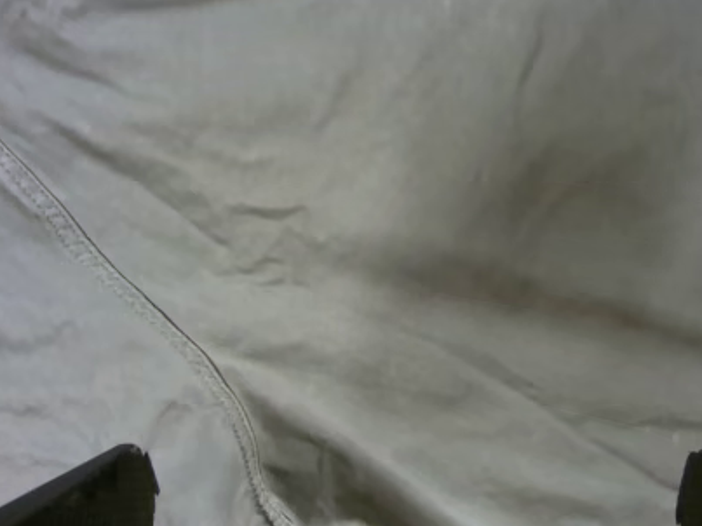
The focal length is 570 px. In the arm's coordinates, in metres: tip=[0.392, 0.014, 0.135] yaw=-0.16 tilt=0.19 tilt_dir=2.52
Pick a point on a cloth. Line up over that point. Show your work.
Cloth: pixel (427, 236)
Spot straight below the gripper: (478, 237)
Offset right in the image ≈ -0.021 m
Offset up in the image ≈ 0.000 m
Image right, in the arm's axes = (cos(yaw), sin(yaw)) = (cos(-0.16), sin(-0.16)) = (0.987, -0.159)
Image up, in the arm's axes = (-sin(yaw), cos(yaw)) = (0.159, 0.987)
Move = offset right × image right + offset up × image up = -0.021 × (0.987, -0.159) + 0.000 × (0.159, 0.987) = (-0.021, 0.003) m
Target = tip + move = (0.392, 0.014) + (-0.021, 0.003) = (0.371, 0.017) m
Length of the move = √((-0.021)² + 0.003²) = 0.021 m
Lined up before the move (within 0.02 m)? 0.021 ≥ 0.02, so no
